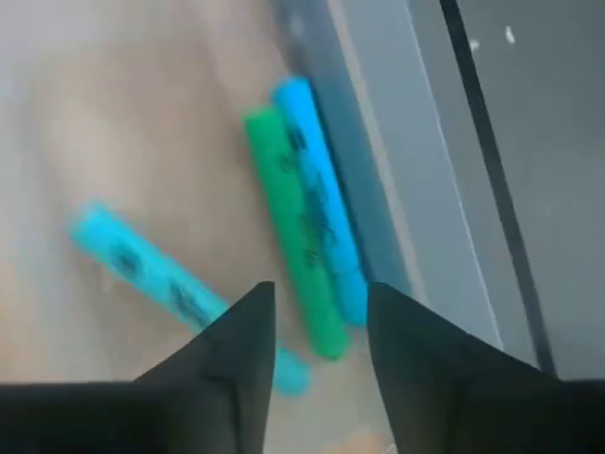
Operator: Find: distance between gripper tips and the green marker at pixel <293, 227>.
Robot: approx. 7.7 cm
